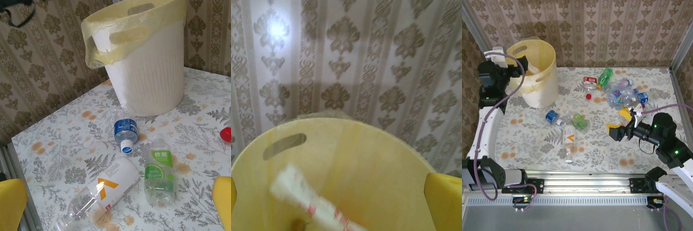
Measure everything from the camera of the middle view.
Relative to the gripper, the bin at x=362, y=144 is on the right.
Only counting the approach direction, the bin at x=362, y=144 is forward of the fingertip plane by 22.1 cm.
